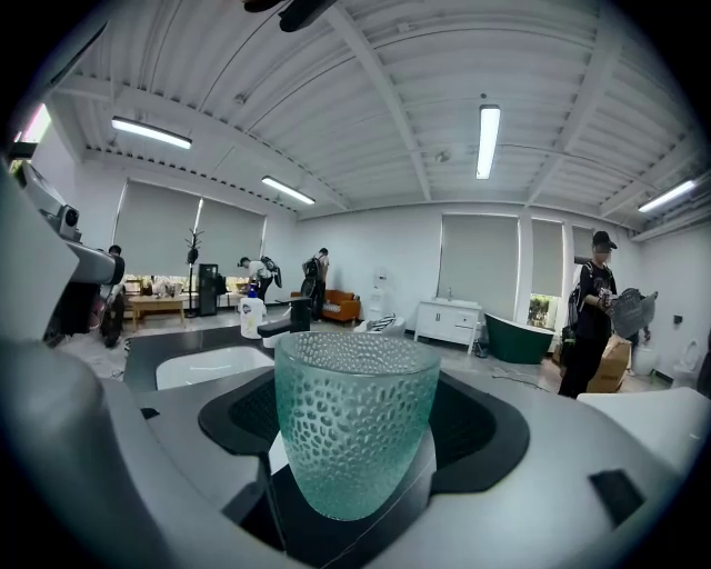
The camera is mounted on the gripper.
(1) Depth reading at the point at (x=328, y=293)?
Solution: approximately 13.4 feet
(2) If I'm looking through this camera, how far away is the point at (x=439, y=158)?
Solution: approximately 5.0 feet
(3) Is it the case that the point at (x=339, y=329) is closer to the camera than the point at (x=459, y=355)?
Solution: nope
